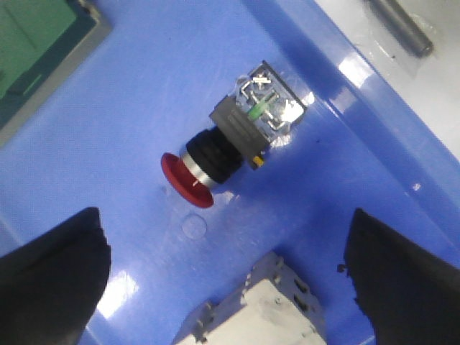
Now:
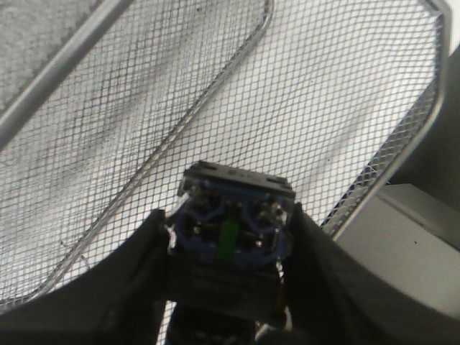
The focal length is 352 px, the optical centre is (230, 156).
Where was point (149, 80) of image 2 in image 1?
out of view
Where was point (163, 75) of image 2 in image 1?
out of view
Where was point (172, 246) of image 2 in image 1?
moved
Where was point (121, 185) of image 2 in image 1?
out of view
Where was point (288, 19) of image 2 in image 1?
out of view
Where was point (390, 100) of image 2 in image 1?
out of view
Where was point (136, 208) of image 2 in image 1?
out of view
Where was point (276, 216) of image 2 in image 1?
on the gripper
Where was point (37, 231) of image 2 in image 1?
out of view
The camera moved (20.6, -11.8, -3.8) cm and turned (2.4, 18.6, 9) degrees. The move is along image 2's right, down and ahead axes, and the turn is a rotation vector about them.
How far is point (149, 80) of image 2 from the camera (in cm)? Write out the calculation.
Same point in image 1: out of view, so can't triangulate
Depth by eye ~ 25.0 cm
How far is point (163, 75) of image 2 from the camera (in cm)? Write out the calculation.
Same point in image 1: out of view, so can't triangulate
Depth by eye ~ 25.2 cm
